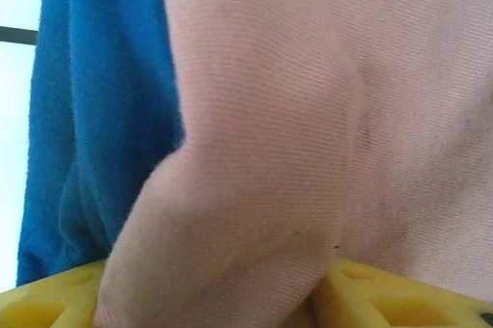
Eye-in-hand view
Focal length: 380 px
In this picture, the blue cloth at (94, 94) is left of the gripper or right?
Left.
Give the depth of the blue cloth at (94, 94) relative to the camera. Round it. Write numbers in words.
Seven centimetres.
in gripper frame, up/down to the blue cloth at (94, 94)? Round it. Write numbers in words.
Up by five centimetres.
